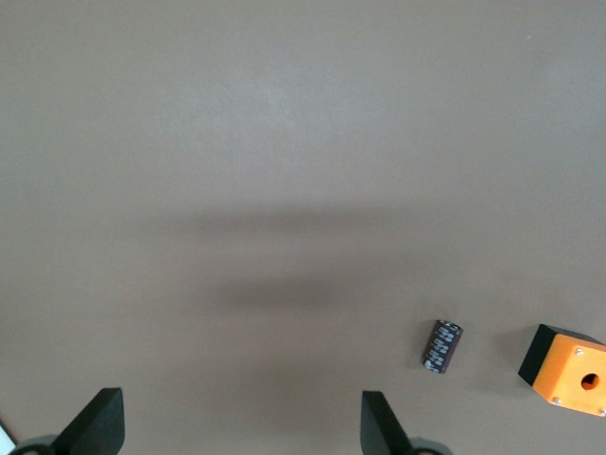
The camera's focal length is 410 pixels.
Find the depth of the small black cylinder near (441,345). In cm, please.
49.8 cm, roughly.
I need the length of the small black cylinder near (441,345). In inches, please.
Roughly 2.6 in at its longest.
